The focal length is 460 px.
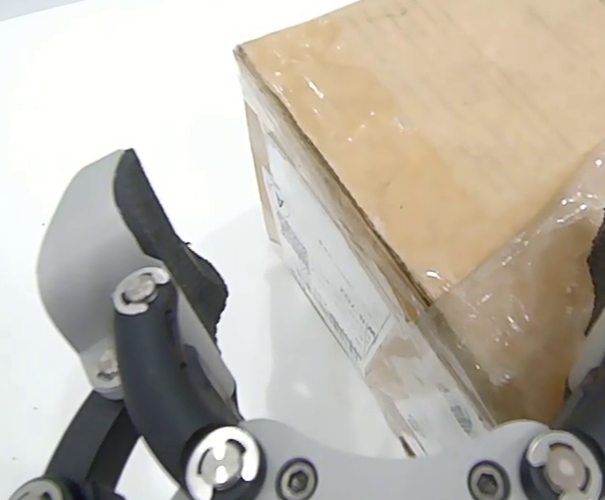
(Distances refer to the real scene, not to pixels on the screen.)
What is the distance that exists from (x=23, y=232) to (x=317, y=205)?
0.735 feet

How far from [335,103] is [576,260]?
82 millimetres

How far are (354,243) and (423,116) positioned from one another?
43 mm

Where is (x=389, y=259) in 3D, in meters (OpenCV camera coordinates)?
(0.022, 0.003, 0.118)

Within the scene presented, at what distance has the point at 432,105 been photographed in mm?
130

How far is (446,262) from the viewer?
0.115m

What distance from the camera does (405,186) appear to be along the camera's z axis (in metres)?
0.121

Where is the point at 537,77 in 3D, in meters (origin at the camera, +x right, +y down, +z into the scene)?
(0.078, -0.056, 0.135)

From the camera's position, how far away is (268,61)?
0.134 meters

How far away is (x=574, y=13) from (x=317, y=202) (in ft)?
0.400

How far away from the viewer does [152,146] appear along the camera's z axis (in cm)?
31.5

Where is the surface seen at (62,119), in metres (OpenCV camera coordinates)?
(-0.160, -0.087, 0.320)

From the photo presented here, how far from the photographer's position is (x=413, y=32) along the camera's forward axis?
5.49 inches

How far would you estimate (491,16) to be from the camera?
0.144m

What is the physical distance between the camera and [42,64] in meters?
0.334

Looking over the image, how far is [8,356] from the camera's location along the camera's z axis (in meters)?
0.275
